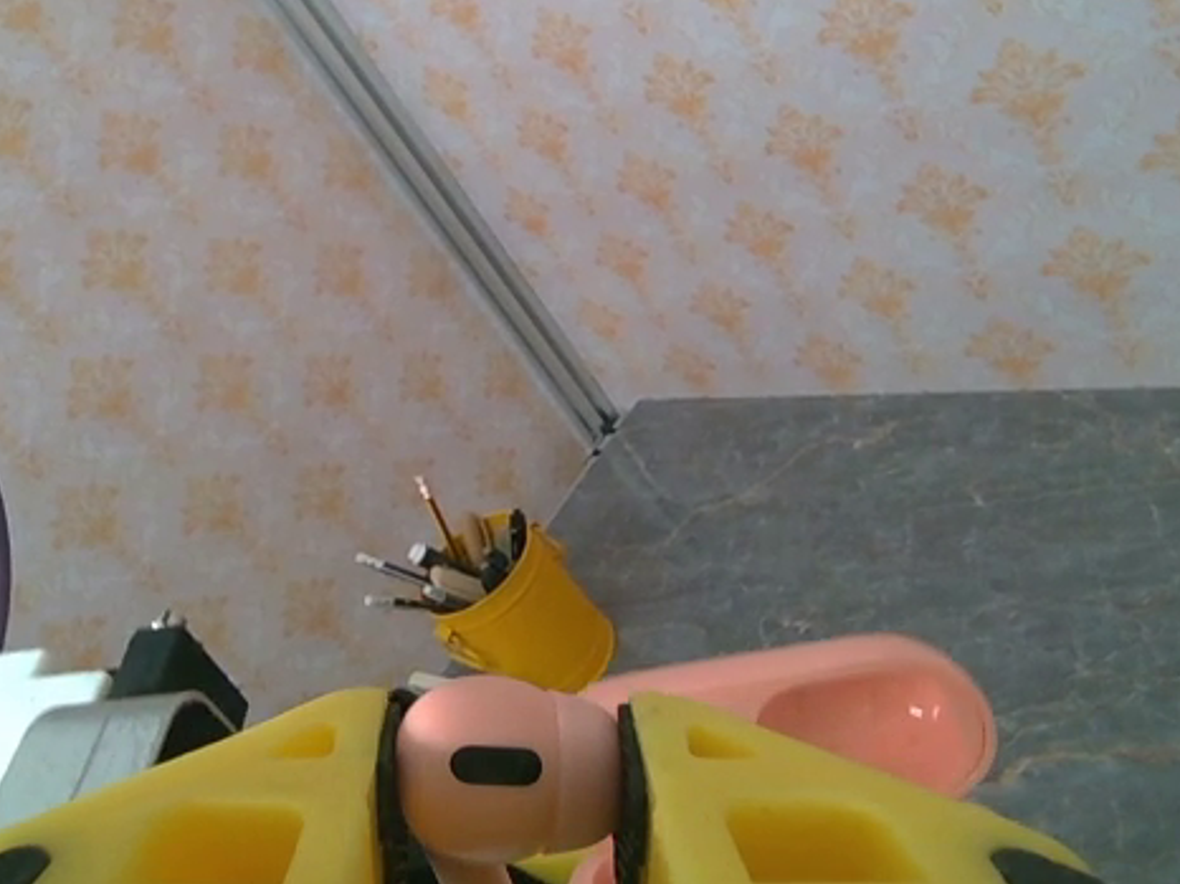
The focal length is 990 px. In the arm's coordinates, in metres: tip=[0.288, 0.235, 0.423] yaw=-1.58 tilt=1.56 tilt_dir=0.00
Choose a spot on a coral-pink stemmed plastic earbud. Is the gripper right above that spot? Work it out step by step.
Coral-pink stemmed plastic earbud: pixel (484, 763)
Going straight down, the gripper lands at: (520, 741)
Offset right in the picture ≈ 0.001 m
Offset up in the picture ≈ -0.009 m
Picture right, in the arm's axes = (cos(yaw), sin(yaw)) = (cos(-1.58), sin(-1.58)) = (-0.009, -1.000)
Picture up, in the arm's axes = (-sin(yaw), cos(yaw)) = (1.000, -0.009)
Move = offset right · picture right + offset up · picture up = 0.001 · (-0.009, -1.000) + (-0.009) · (1.000, -0.009) = (-0.009, -0.001) m
Target = tip + move = (0.288, 0.235) + (-0.009, -0.001) = (0.279, 0.234) m
Length of the move = √((-0.009)² + (-0.001)²) = 0.009 m
Lined up (within 0.02 m)? 0.009 < 0.02, so yes
